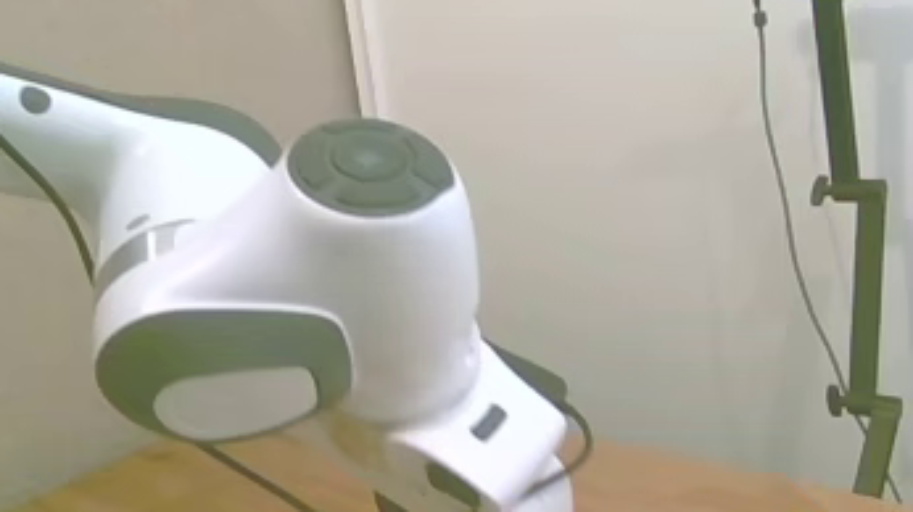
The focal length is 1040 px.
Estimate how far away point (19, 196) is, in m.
0.50
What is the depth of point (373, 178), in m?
0.43
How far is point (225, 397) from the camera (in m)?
0.44
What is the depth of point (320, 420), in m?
0.60
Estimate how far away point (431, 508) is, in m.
0.58
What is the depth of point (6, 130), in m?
0.47
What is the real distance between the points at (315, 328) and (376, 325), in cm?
2.9
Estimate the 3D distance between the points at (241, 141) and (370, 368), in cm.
13.7
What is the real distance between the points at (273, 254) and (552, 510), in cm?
21.0
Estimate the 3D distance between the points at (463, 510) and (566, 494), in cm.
5.7
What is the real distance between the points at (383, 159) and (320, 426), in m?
0.22
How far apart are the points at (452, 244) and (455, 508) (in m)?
0.18
